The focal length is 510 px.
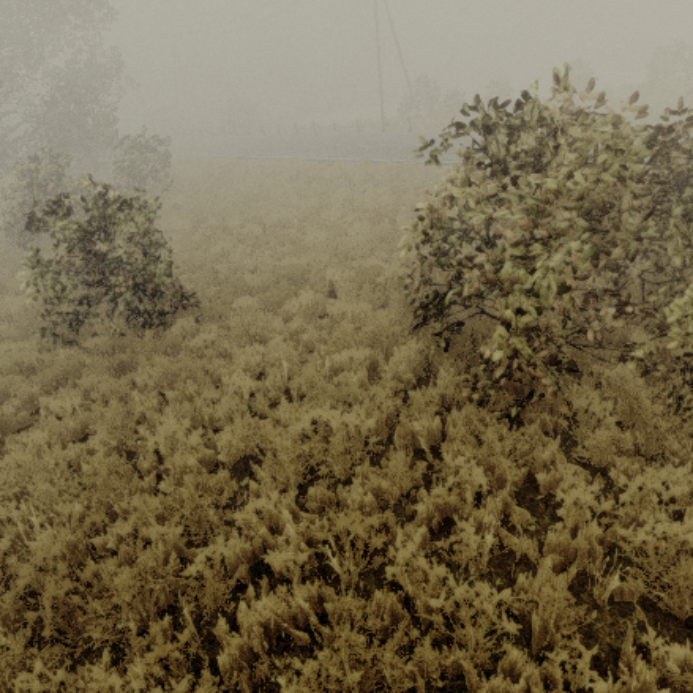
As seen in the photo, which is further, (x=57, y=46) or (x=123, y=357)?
(x=57, y=46)

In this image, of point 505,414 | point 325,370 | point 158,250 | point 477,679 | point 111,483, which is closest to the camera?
point 477,679

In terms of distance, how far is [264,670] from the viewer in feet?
13.6

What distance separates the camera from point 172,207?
64.8 feet

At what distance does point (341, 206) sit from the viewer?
53.1ft

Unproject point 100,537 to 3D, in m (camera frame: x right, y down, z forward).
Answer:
(-2.55, 1.95, 5.34)

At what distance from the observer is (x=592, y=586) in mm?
4384

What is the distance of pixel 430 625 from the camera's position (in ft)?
14.1

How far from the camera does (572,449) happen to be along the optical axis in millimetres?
5661

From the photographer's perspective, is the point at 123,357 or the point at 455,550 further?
the point at 123,357

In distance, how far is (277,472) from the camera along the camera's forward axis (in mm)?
5530

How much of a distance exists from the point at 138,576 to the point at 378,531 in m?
2.22

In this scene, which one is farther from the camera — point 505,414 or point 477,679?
point 505,414

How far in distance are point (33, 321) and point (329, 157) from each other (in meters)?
18.8

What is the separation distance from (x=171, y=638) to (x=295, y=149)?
97.3 feet

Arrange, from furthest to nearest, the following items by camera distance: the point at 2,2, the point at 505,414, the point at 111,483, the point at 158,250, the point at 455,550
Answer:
the point at 2,2, the point at 158,250, the point at 505,414, the point at 111,483, the point at 455,550

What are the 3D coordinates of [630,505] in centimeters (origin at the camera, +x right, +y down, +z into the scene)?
(250, 138, 459)

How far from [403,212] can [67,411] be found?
10.2 metres

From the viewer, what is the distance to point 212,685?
396 centimetres

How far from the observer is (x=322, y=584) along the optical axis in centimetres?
473

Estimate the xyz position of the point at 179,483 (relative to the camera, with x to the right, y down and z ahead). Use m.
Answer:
(-1.95, 1.57, 5.97)

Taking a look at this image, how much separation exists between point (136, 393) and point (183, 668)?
4.17 metres
